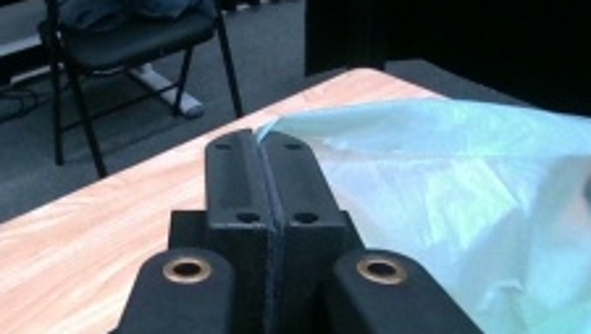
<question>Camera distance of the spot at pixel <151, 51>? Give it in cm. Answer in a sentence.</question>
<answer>In camera coordinates, the spot at pixel <151, 51> has a depth of 128.4 cm.</answer>
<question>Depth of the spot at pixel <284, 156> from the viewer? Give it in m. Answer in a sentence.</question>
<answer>The z-distance from the camera to the spot at pixel <284, 156> is 0.104 m.</answer>
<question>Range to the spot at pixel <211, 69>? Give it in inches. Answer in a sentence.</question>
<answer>The z-distance from the camera to the spot at pixel <211, 69> is 82.3 in.</answer>
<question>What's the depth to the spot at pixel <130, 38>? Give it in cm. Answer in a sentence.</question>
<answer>The z-distance from the camera to the spot at pixel <130, 38> is 129.1 cm.</answer>
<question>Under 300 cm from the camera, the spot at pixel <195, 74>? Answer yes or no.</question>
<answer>Yes.</answer>
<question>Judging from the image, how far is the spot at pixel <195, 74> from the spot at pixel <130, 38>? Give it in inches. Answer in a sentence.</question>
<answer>The 3D distance between the spot at pixel <195, 74> and the spot at pixel <130, 38> comes to 30.1 in.</answer>
